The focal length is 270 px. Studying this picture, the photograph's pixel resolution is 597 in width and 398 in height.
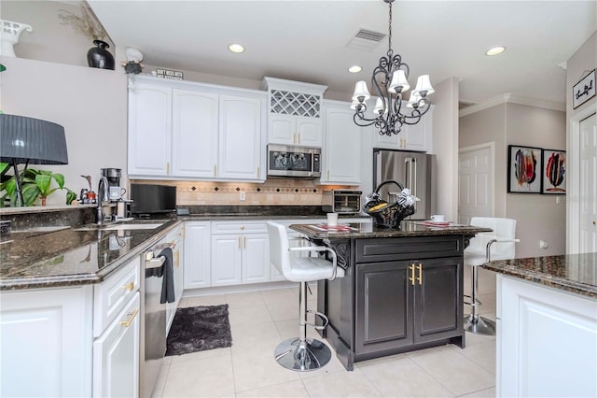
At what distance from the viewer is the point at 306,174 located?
3.76 metres

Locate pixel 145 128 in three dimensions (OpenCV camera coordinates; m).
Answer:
(-1.79, -0.82, 3.16)

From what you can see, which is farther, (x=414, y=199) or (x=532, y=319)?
(x=414, y=199)

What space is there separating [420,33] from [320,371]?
3204 mm

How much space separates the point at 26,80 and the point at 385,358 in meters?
4.17

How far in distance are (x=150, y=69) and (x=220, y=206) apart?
6.58 feet

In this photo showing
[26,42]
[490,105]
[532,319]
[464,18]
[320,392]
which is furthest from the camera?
[490,105]

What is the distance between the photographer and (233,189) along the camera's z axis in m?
3.85

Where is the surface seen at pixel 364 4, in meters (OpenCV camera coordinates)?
(0.57, -1.68, 2.33)

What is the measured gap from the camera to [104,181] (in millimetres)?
2166

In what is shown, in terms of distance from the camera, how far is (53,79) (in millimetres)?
2797

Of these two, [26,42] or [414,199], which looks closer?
[414,199]

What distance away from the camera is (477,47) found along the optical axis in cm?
303

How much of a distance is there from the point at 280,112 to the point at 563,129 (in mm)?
5274

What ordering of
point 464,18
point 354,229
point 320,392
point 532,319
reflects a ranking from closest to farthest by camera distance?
point 532,319
point 320,392
point 354,229
point 464,18

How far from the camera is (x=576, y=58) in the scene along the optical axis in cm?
312

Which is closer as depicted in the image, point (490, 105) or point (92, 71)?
point (92, 71)

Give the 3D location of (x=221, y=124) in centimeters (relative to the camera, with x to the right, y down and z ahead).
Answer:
(-98, -94, 344)

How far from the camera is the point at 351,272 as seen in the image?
5.83ft

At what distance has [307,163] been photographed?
3.77 meters

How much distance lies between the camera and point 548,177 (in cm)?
480

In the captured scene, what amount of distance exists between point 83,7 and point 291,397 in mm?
4414

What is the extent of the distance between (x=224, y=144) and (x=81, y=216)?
1791 millimetres
